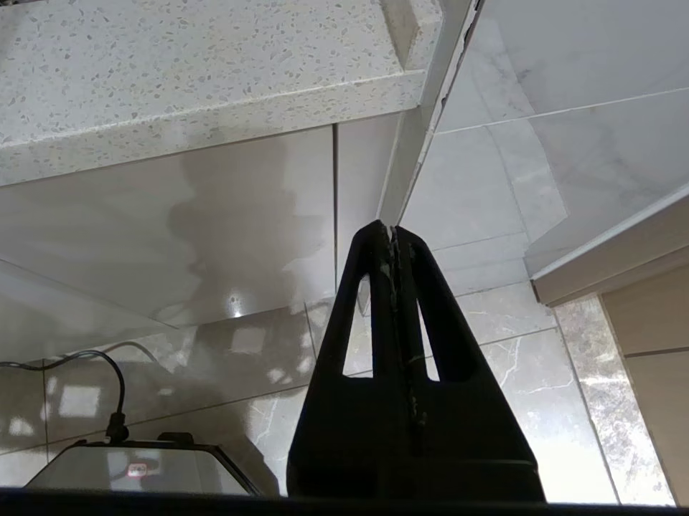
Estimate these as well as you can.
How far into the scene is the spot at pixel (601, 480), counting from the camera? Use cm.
Around 102.6 cm.
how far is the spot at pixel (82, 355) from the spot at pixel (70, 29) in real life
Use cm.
Approximately 102.9 cm.
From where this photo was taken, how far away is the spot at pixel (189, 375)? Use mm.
I'd estimate 1099 mm.
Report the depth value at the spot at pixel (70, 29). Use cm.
Maybe 27.9 cm.
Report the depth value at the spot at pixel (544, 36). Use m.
About 0.278 m from the camera.
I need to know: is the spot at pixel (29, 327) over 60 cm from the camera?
Yes.
